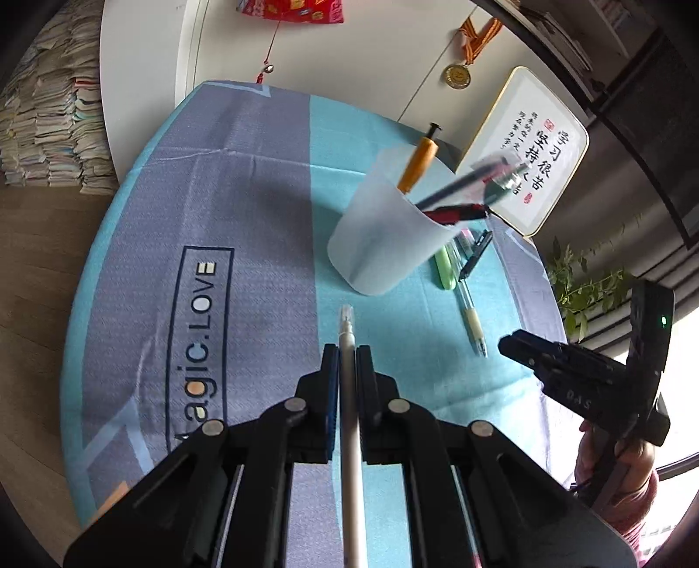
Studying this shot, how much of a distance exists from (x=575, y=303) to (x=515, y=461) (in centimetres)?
75.5

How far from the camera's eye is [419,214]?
131 mm

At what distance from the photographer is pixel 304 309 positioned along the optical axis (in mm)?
185

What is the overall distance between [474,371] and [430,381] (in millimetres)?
54

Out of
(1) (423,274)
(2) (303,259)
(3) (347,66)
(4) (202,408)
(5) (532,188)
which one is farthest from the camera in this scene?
(3) (347,66)

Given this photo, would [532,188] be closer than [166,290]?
No

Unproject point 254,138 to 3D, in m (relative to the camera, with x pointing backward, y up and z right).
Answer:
(-0.243, 0.156, -0.103)

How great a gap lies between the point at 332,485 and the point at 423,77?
711 millimetres

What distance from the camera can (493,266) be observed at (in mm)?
305

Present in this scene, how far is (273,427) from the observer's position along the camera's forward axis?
0.07m

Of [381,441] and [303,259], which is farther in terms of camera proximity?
[303,259]

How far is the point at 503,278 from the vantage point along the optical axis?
304 mm

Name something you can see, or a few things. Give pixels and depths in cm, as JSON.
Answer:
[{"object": "orange pen", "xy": [420, 162], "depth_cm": 16.0}, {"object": "frosted plastic cup", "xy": [385, 236], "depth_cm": 15.4}, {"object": "white pen", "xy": [350, 393], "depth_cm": 9.6}]

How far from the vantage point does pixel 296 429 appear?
70mm

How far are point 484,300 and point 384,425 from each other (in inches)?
9.55

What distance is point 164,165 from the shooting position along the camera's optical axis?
0.18m

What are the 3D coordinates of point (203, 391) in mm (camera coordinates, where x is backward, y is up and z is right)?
(-133, -63, -87)

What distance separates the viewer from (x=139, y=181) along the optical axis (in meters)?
0.17
